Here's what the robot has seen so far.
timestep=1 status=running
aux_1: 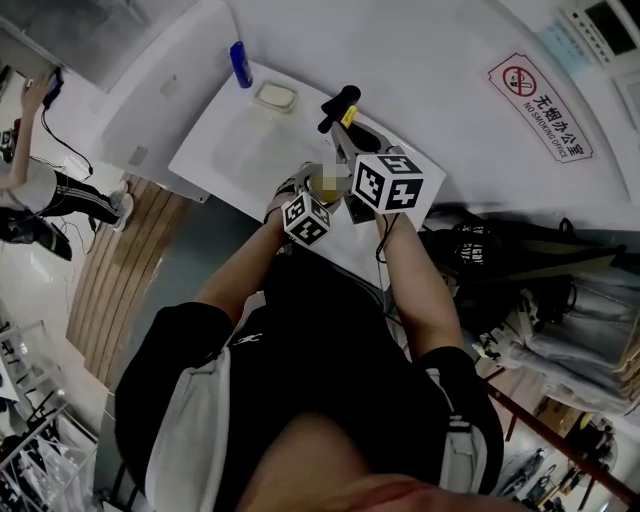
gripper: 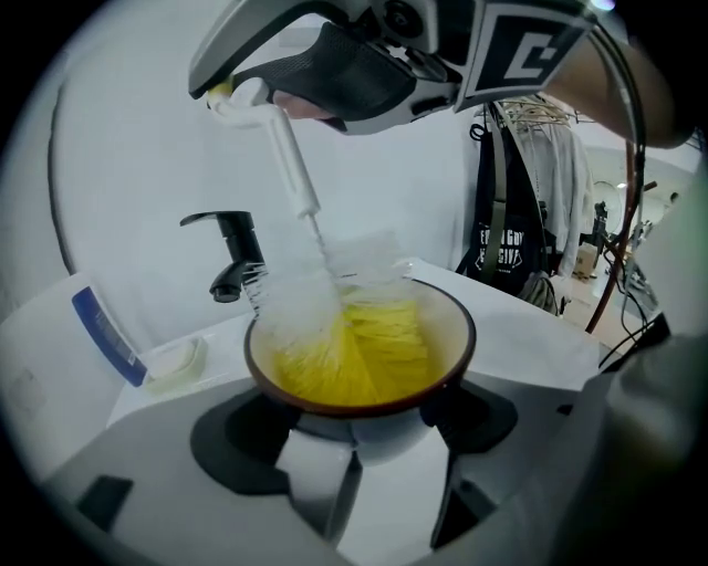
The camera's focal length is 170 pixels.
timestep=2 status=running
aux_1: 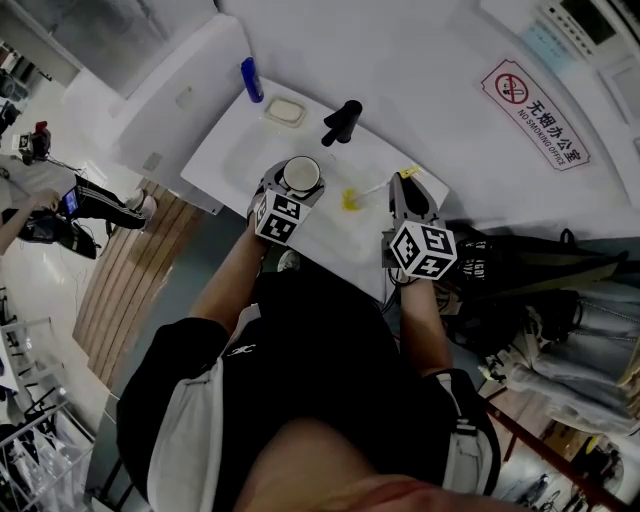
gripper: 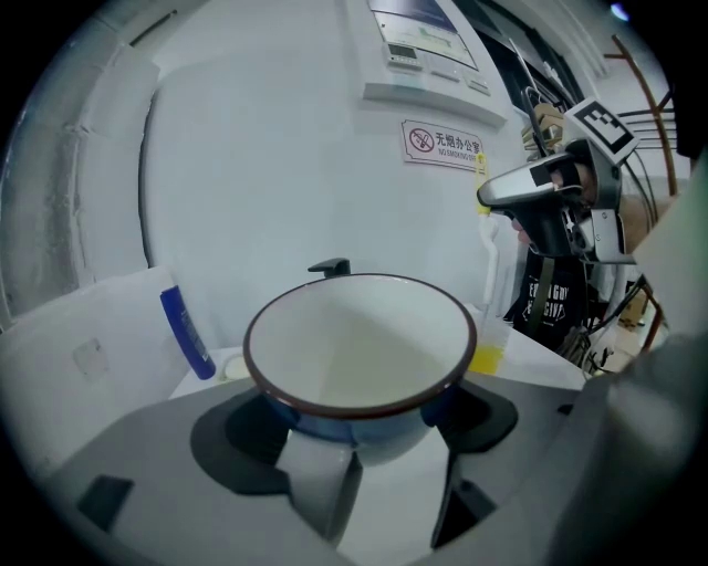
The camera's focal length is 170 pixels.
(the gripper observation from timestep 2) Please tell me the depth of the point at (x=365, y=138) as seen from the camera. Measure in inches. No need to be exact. 12
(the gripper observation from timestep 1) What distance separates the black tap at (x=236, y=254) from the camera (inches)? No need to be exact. 7
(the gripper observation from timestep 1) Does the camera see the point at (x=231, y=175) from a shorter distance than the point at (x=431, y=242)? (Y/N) Y
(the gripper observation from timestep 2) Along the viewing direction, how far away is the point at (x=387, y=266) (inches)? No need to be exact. 15
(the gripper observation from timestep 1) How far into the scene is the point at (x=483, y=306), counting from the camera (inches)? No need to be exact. 9
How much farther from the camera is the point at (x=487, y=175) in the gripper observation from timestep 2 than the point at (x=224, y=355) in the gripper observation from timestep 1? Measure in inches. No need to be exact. 5
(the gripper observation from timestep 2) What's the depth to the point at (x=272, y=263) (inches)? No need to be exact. 13
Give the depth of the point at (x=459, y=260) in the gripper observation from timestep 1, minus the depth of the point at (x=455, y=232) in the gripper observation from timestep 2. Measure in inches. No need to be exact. 4
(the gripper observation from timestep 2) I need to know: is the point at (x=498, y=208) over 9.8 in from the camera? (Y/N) N
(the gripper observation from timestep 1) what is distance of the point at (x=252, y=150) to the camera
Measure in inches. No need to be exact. 8
